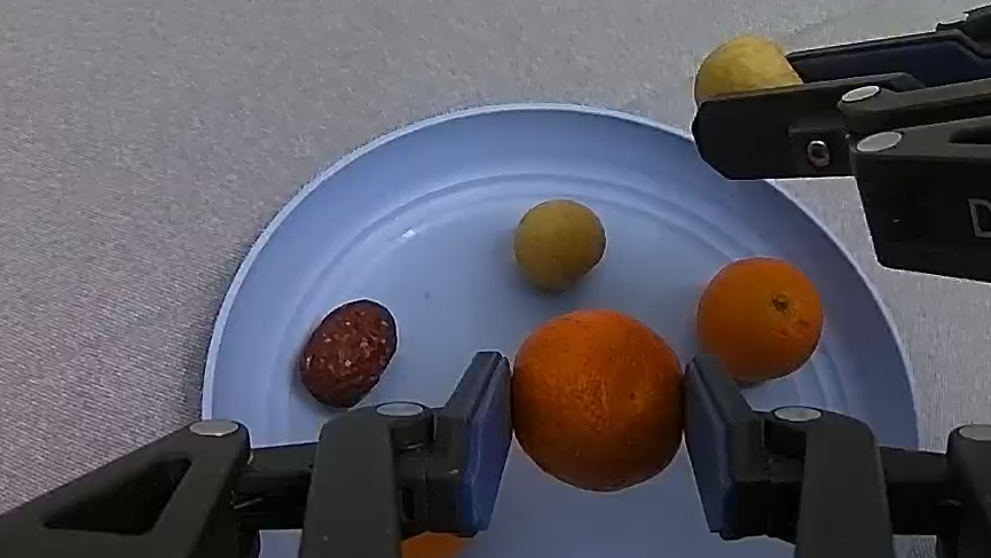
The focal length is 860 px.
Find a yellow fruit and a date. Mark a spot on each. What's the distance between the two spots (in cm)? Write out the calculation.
Yellow fruit: at (560, 245), depth ≈ 25.2 cm
Date: at (348, 354), depth ≈ 22.0 cm
Gap in the image plane ≈ 6.2 cm
Depth gap = 25.2 − 22.0 = 3.2 cm
Straight-line distance = √(gap in the image plane² + depth gap²) = √(6.2² + 3.2²) = 7.0 cm
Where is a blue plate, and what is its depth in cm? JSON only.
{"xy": [354, 228], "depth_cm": 24.9}
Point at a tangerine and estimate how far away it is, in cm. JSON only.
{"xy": [597, 397], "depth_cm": 13.8}
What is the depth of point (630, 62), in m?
0.336
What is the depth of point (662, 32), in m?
0.350
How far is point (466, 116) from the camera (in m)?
0.268
